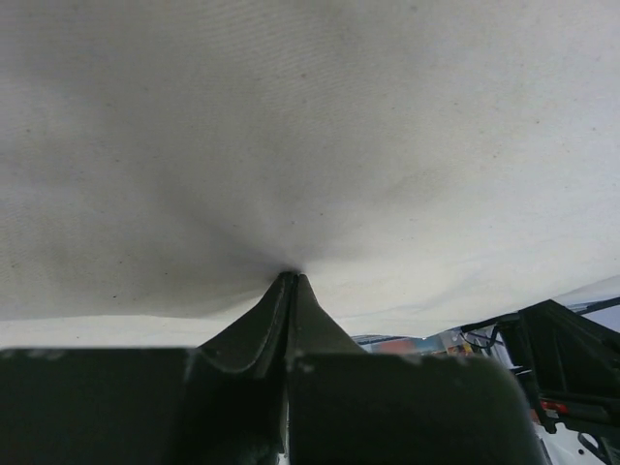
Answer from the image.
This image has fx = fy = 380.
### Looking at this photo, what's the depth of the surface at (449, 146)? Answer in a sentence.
The depth of the surface at (449, 146) is 10 cm.

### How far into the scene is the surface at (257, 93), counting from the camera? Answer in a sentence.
The surface at (257, 93) has a depth from the camera of 8 cm.

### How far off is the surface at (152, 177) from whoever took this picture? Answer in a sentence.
The surface at (152, 177) sits 9 cm from the camera.

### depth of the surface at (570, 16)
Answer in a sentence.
The surface at (570, 16) lies at roughly 7 cm from the camera.

